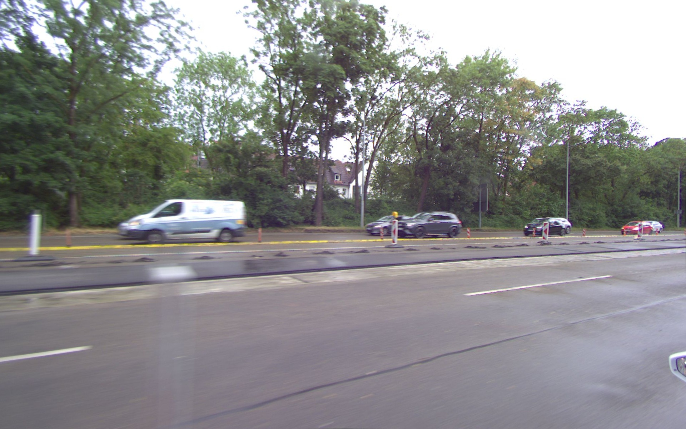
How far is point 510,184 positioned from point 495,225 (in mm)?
17120

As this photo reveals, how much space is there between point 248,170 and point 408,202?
1706cm

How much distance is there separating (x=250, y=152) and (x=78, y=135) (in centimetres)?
960

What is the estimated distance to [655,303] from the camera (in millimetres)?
6415

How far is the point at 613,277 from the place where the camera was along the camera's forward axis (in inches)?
352

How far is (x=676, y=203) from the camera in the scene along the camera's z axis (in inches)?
2515

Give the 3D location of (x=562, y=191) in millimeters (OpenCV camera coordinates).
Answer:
(27849, -3140, 45067)

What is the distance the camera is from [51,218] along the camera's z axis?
1984 centimetres

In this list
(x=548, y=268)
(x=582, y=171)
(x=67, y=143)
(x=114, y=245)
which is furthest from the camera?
(x=582, y=171)

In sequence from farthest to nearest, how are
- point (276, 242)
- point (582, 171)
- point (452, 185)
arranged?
point (582, 171) > point (452, 185) > point (276, 242)

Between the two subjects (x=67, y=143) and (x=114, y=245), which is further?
(x=67, y=143)

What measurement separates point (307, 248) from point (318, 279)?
6127mm

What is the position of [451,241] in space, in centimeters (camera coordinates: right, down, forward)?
(563, 125, 1880)

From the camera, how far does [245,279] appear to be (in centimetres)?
807

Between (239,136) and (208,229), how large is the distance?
961cm

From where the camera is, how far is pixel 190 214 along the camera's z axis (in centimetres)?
1559

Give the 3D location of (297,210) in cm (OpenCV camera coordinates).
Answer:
(-367, -48, 2690)

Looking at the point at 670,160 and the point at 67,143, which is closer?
the point at 67,143

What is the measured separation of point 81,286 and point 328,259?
6168 millimetres

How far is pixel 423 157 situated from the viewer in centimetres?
3106

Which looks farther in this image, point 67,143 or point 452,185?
point 452,185

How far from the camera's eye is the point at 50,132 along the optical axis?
71.1 feet

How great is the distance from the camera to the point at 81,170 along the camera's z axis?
21247mm
